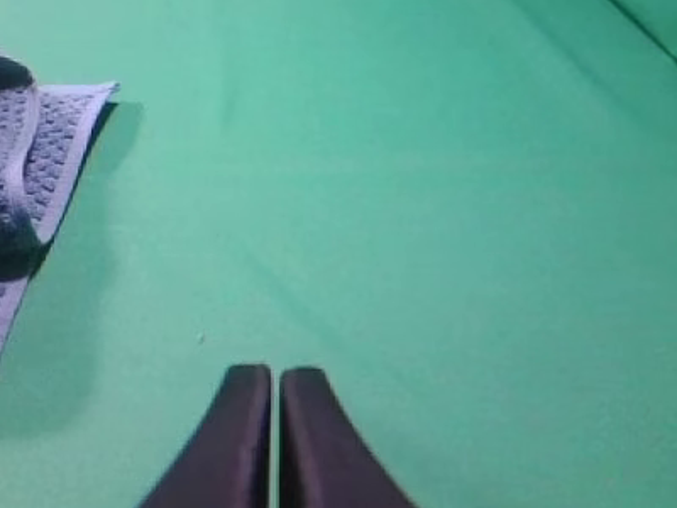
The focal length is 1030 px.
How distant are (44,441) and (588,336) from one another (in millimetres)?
177

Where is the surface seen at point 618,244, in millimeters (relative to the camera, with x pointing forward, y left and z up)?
(390, -102, 4)

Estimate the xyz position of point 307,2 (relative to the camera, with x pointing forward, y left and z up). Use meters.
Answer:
(0.560, 0.017, 0.137)

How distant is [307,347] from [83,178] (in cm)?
13.5

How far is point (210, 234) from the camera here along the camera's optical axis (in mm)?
386

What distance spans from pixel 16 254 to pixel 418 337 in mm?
151

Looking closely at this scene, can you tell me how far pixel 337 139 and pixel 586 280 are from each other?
130 millimetres

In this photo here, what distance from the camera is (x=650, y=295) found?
367 millimetres

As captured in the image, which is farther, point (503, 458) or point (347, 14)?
point (347, 14)

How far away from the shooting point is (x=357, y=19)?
0.546 metres

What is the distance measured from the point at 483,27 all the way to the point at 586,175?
0.460 feet

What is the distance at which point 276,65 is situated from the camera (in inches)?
19.78

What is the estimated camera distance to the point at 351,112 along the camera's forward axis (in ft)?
1.535

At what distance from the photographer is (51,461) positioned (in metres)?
0.294

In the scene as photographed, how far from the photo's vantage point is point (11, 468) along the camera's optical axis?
0.291m

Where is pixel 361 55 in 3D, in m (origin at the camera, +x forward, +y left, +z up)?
(0.514, -0.011, 0.099)

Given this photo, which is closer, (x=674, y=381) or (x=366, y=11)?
(x=674, y=381)

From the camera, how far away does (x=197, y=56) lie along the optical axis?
506mm

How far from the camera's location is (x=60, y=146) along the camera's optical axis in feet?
1.405

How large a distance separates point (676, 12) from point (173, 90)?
25.2 centimetres
